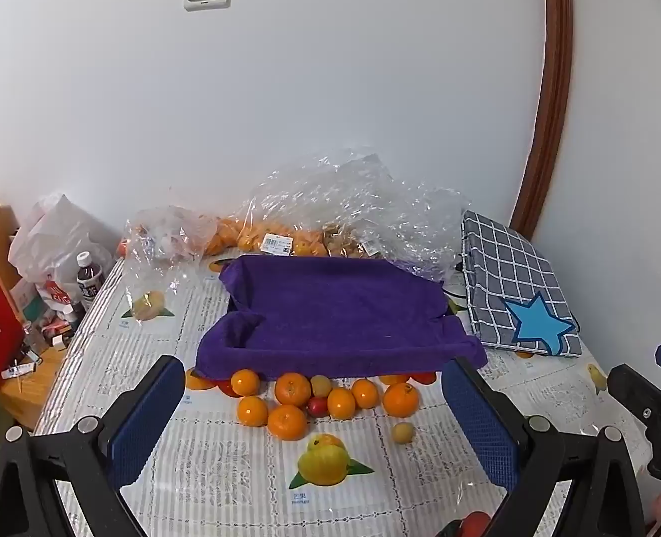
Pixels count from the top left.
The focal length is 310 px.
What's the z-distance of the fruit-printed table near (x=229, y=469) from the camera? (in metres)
0.249 m

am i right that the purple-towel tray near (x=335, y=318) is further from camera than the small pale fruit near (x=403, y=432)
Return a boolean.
True

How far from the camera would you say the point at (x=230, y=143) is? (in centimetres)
55.8 cm

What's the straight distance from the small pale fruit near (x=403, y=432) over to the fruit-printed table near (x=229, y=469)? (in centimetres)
18.7 cm

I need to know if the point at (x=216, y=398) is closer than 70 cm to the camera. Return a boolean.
True

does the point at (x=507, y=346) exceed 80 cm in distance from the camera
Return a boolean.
False

